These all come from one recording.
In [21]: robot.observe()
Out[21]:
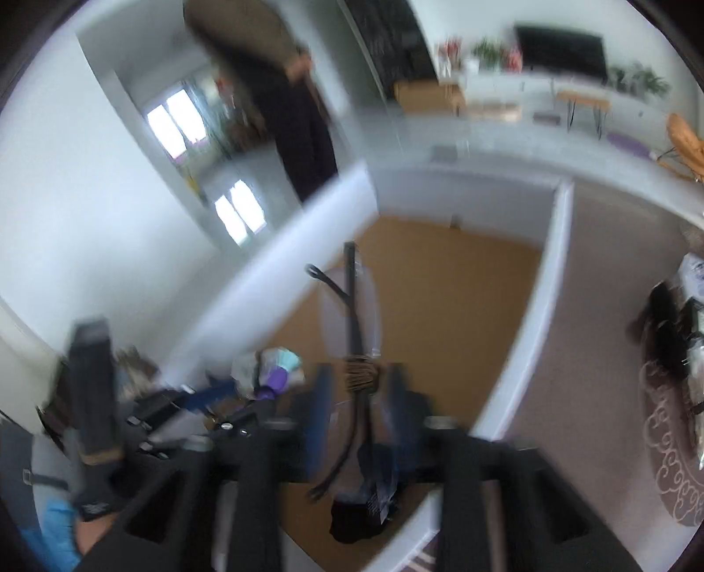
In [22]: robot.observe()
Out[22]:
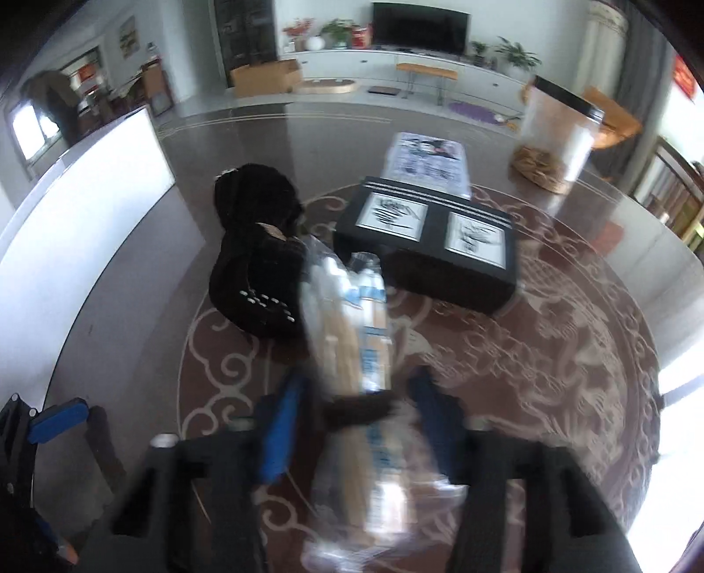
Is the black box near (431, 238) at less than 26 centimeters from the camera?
Yes.
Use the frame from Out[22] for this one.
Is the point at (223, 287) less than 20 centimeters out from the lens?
Yes.
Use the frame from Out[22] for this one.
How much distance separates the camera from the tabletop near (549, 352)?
About 12 centimeters.
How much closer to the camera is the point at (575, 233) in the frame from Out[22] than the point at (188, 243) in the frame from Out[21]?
198 centimeters.
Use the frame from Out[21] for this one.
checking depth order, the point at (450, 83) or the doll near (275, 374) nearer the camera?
The doll near (275, 374).
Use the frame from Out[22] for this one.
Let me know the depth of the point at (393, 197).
About 13 centimeters.
